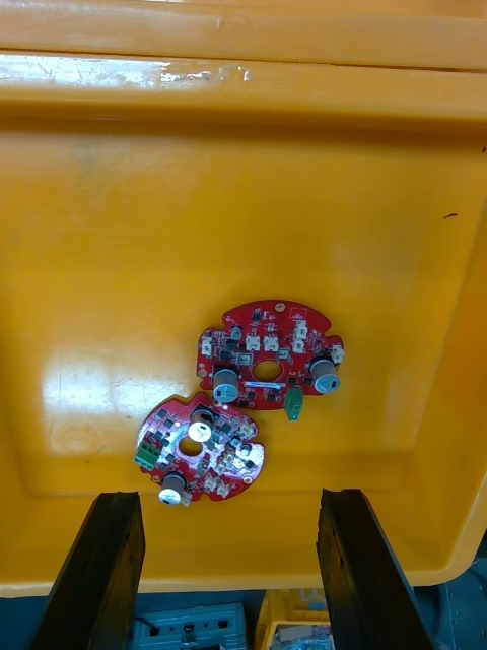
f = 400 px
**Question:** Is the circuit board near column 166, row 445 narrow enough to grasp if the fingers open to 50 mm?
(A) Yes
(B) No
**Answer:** (B) No

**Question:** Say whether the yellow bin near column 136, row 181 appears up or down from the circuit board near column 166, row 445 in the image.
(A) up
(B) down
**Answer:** (A) up

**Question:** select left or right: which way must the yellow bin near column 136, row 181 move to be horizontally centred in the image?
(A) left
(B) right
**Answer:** (B) right

